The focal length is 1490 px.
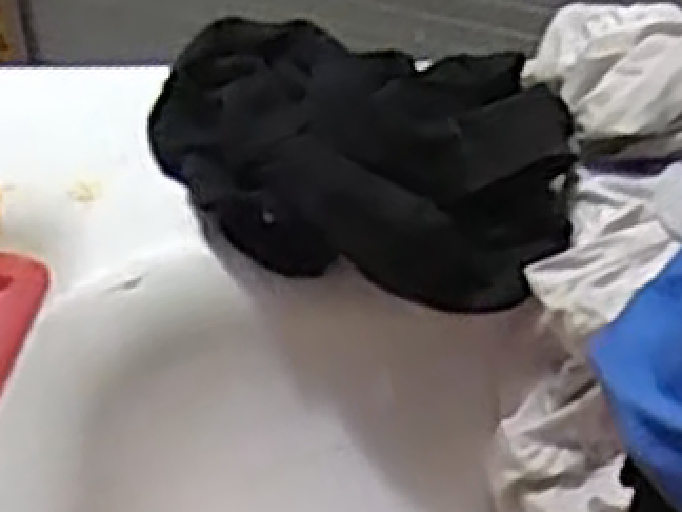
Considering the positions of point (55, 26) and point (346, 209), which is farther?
point (55, 26)

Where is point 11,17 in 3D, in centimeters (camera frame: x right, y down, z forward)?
(-23.8, -17.3, 110.0)

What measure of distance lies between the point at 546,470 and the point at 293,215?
0.479 feet

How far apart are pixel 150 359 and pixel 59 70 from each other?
0.149 m

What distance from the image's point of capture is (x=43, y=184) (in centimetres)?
63.3

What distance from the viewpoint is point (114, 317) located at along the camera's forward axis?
601mm

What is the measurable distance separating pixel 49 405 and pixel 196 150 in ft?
0.395

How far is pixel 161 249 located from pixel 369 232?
9.3 cm

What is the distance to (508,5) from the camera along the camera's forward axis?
3.240 ft

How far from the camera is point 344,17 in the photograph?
101.3cm

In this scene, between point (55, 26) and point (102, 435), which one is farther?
point (55, 26)

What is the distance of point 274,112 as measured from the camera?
1.982 ft

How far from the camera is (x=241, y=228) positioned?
0.598 meters

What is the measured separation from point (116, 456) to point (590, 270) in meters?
0.205

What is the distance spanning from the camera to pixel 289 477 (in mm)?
624

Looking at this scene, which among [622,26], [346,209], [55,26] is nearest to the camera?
[346,209]

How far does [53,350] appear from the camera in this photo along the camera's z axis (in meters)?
0.595

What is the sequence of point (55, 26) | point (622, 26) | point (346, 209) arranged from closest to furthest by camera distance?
1. point (346, 209)
2. point (622, 26)
3. point (55, 26)

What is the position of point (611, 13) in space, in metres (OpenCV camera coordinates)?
(0.121, -0.109, 0.659)

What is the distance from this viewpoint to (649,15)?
0.646m

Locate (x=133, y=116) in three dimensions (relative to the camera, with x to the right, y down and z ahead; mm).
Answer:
(-90, -61, 657)

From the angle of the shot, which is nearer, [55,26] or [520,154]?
[520,154]

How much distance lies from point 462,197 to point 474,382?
0.080 m
